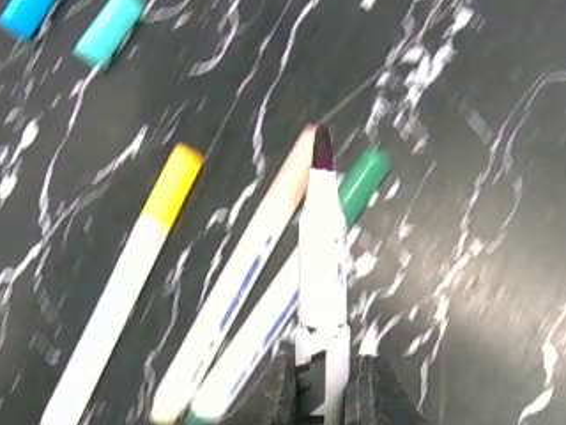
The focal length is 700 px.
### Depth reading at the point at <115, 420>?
Approx. 10.7 inches.

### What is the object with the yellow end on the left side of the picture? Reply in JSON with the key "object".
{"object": "marker pen"}

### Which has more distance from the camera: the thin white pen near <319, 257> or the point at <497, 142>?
The point at <497, 142>.

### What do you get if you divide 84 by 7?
Dividing 84 by 7 gives 12.

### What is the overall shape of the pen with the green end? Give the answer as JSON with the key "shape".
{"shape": "long thin cylinder"}

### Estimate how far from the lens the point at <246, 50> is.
Approx. 11.3 inches.

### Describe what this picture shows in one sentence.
Several white marker pens with differently coloured ends lie on a black surface with white marble-like veins, with a dark gripper at the bottom edge holding or reaching for one of them.

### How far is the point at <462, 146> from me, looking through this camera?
Approx. 10.4 inches.

